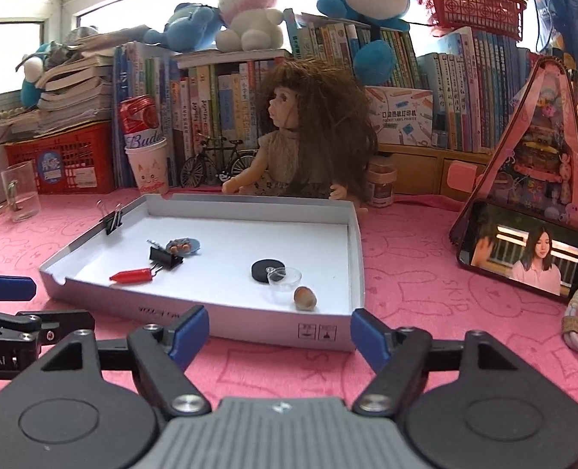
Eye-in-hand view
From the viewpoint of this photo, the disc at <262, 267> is 31.5 cm away.
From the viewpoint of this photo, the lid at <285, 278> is 30.9 cm away.
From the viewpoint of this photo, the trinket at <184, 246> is 33.8 cm away.
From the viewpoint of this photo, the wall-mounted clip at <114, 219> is 36.2 cm away.
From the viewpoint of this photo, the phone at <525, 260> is 27.7 cm away.
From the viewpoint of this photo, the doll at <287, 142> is 45.8 cm away.
